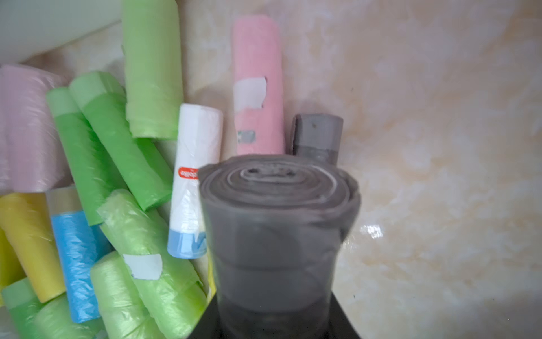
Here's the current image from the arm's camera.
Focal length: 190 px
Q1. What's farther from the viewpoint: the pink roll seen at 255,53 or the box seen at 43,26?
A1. When the pink roll seen at 255,53 and the box seen at 43,26 are compared by camera distance, the farther is the box.

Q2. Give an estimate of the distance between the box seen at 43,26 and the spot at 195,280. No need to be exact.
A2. The estimated distance from the spot at 195,280 to the box seen at 43,26 is 12 inches.

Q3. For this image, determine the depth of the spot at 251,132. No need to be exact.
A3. Seen from the camera, the spot at 251,132 lies at a depth of 6 inches.

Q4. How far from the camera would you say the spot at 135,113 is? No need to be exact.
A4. The estimated depth of the spot at 135,113 from the camera is 7 inches.

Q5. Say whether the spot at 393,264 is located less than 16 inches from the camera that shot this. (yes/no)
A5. Yes.

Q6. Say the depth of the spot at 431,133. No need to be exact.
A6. The image puts the spot at 431,133 at a depth of 7 inches.

